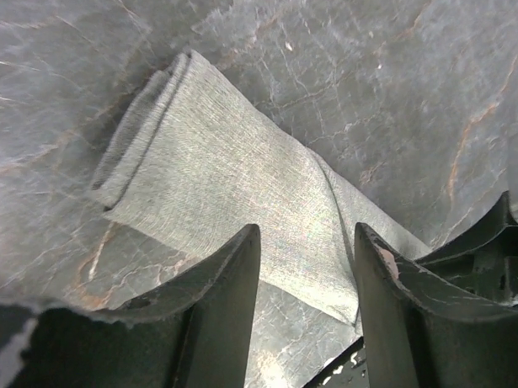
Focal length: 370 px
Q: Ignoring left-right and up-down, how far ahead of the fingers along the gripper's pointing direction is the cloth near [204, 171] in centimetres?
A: ~4.0 cm.
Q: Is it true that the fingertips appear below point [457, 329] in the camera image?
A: No.
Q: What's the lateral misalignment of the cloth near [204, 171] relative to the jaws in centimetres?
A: Left by 5.0 cm.
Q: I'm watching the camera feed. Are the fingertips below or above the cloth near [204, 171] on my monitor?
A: Below.
